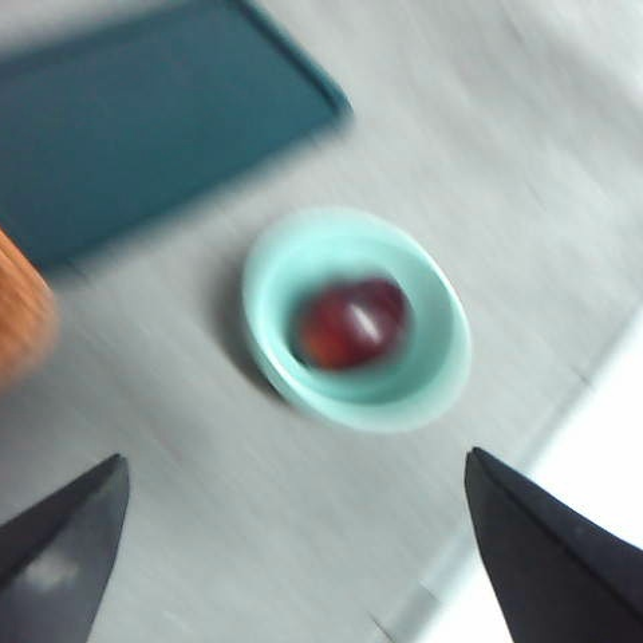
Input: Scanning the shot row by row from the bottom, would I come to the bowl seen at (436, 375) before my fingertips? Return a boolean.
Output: False.
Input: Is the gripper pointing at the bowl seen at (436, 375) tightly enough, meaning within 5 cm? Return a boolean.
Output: False
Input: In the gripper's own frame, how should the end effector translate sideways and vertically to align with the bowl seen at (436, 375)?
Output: It's 71 mm right and 68 mm down in the gripper's frame.
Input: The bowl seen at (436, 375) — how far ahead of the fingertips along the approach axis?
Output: Around 187 mm forward.
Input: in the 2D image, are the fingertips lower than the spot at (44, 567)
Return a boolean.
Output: False.
